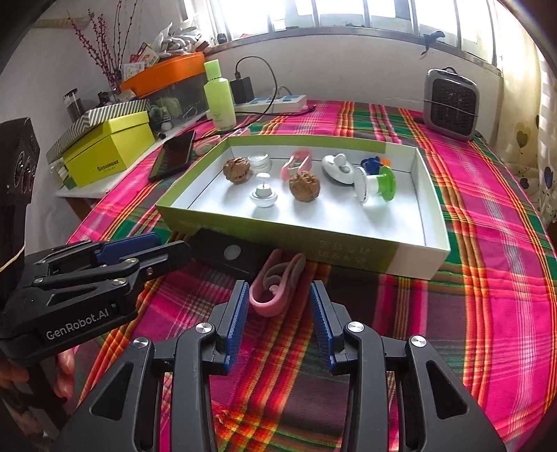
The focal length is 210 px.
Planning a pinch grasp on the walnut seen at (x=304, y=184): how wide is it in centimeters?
Approximately 3 cm.
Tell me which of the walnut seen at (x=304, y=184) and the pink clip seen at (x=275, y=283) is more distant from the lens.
Probably the walnut.
